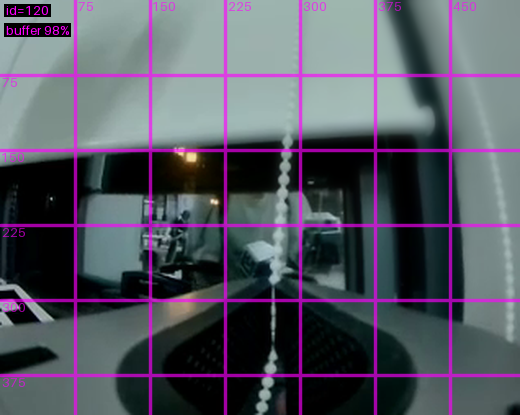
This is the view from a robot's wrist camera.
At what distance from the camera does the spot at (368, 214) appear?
226 mm or so.

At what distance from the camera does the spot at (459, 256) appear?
It's 169 mm away.

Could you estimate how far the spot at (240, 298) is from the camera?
94 mm, roughly.

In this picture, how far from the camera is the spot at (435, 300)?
About 174 mm from the camera.

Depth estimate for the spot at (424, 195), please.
180 mm from the camera.

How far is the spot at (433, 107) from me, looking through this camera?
About 180 mm.

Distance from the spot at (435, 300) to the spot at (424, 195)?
Approximately 87 mm.

